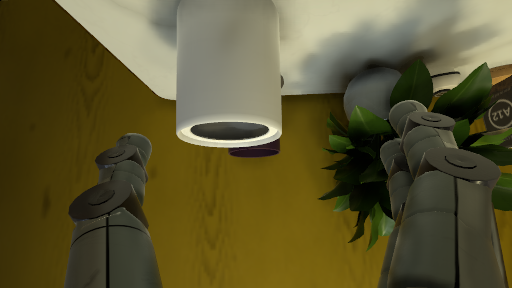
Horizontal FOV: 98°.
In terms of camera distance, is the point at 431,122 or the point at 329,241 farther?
the point at 329,241

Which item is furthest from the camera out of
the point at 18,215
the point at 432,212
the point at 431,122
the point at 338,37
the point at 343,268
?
the point at 18,215

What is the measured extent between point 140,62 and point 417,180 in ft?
1.376

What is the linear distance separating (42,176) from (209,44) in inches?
21.90

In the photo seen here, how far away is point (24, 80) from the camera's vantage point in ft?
1.855

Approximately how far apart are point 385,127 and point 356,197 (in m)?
0.116

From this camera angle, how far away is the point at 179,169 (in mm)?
507

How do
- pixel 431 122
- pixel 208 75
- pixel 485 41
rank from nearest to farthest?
pixel 431 122, pixel 208 75, pixel 485 41

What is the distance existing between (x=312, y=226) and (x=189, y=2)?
0.445 meters

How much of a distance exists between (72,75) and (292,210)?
24.90 inches

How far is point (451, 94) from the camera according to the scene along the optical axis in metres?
0.270

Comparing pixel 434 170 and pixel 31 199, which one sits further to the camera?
pixel 31 199

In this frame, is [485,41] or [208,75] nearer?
[208,75]

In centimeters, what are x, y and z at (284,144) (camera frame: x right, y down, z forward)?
(6.5, 0.1, 51.3)

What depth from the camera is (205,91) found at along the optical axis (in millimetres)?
214

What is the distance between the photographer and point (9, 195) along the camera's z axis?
19.87 inches

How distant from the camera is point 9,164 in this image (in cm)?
52.0

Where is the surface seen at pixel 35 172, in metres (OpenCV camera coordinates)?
(-0.507, 0.065, 0.514)

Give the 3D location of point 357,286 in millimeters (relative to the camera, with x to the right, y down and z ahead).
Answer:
(203, 285, 448)

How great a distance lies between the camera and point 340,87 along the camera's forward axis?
49.4 centimetres

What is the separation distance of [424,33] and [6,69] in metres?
0.921

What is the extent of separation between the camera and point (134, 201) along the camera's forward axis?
3.23 inches

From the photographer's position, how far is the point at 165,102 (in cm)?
54.3
